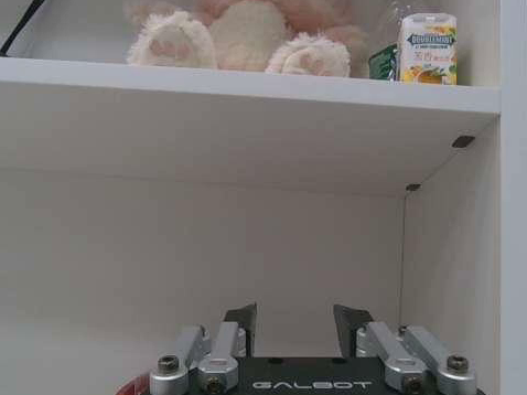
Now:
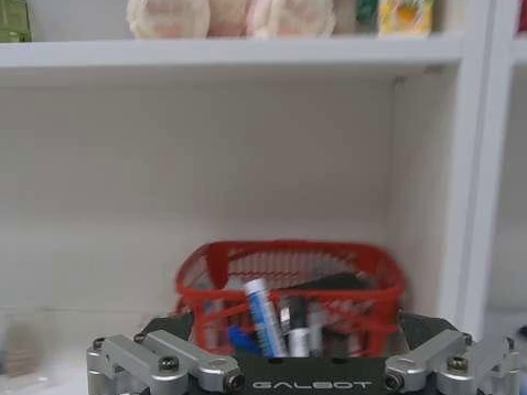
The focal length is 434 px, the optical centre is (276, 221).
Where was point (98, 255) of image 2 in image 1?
[33, 370]
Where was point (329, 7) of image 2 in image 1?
[347, 69]
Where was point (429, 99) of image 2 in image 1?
[456, 183]
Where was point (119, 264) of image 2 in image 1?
[57, 385]
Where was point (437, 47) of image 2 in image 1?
[471, 99]
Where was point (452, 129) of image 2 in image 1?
[496, 193]
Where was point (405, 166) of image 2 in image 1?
[425, 275]
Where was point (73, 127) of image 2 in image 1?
[47, 212]
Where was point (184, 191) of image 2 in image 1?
[157, 297]
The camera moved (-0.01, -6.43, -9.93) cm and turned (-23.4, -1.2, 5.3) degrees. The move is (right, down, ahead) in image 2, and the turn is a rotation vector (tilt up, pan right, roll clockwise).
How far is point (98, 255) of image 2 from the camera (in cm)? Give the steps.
Same point in image 1: (33, 370)
Lens distortion: small
With the camera's turn undone = (33, 370) rotated by (23.4, 1.2, -5.3) degrees = (65, 207)
Shift in y = 207 − 255 = -48 px
Pixels from centre = 207 − 221 = -14 px
Depth = (focal length × move down − pixels from centre × move ahead) ÷ shift = (434 × (-6.43) − (-14) × (-9.93)) ÷ (-48) = (-2790.62 − 139.02) ÷ (-48) = -2929.64 ÷ (-48) = 61.0 cm
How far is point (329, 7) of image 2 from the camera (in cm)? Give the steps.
Same point in image 1: (347, 69)
Lens distortion: small
With the camera's turn undone = (347, 69) rotated by (23.4, 1.2, -5.3) degrees = (350, -190)
Shift in y = -190 − 7 = -197 px
Pixels from centre = -190 − 221 = -411 px
Depth = (focal length × move down − pixels from centre × move ahead) ÷ shift = (434 × (-6.43) − (-411) × (-9.93)) ÷ (-197) = (-2790.62 − 4081.23) ÷ (-197) = -6871.85 ÷ (-197) = 34.9 cm
